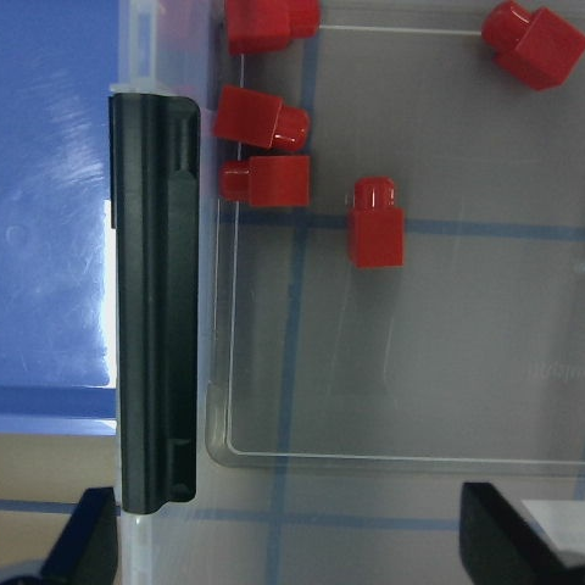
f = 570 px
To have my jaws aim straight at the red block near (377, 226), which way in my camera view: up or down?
up
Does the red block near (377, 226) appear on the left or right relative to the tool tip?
right
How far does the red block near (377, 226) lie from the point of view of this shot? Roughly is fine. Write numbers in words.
thirty-six centimetres
